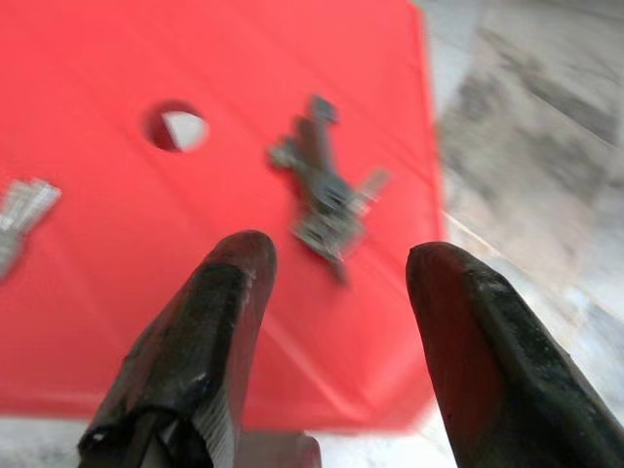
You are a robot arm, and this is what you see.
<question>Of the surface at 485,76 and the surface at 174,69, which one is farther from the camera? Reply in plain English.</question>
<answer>Between the surface at 174,69 and the surface at 485,76, the greater distance from the camera belongs to the surface at 485,76.</answer>
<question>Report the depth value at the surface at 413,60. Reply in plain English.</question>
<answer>The surface at 413,60 has a depth from the camera of 8.2 in.</answer>
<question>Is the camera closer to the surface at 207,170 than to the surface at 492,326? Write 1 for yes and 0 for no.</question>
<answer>0</answer>
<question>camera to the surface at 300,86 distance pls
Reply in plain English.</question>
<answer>Seen from the camera, the surface at 300,86 lies at a depth of 7.8 in.</answer>
